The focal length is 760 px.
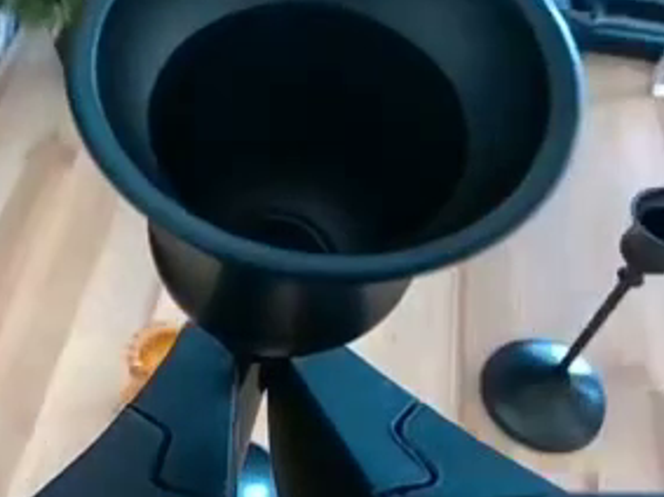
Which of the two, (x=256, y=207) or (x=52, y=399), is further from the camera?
(x=52, y=399)

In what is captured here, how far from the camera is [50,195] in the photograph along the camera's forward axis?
51.0 cm

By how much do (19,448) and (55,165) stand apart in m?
0.21

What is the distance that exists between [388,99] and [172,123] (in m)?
0.03

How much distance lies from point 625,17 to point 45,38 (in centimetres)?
47.8

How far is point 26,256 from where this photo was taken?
1.570ft

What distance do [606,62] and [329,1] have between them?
62.3 cm

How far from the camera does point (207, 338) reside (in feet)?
0.30

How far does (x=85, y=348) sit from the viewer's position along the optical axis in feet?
1.47

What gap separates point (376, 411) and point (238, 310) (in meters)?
0.02

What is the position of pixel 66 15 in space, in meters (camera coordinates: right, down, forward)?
(-0.166, -0.147, 0.455)

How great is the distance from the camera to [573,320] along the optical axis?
509 mm

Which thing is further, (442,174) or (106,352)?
(106,352)

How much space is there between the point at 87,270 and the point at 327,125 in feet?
1.35

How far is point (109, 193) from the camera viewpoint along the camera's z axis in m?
0.52

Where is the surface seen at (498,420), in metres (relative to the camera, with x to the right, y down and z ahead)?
(0.091, 0.097, 0.458)

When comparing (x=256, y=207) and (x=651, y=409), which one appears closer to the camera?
(x=256, y=207)

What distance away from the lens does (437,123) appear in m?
0.09

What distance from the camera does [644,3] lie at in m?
0.68

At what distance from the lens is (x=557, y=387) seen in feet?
1.50

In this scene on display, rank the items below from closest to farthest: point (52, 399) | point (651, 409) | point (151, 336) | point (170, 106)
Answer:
point (170, 106), point (151, 336), point (52, 399), point (651, 409)

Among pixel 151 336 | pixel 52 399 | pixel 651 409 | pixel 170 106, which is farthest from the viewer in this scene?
pixel 651 409

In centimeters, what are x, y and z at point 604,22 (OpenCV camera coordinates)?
(21.5, -18.4, 66.0)
